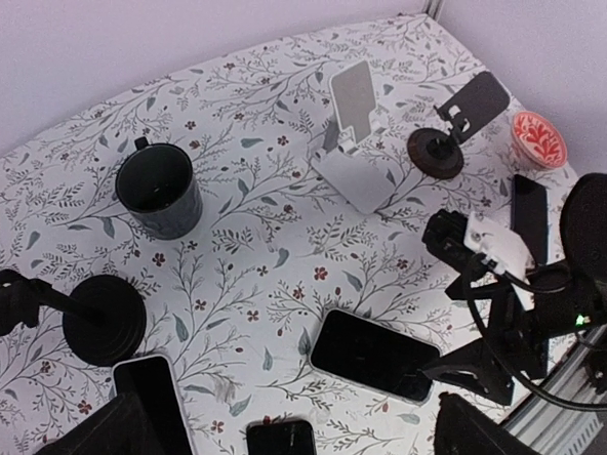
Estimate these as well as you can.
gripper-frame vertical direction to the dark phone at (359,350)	Down.
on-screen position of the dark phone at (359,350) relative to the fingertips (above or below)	Above.
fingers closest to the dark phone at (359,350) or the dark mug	The dark phone.
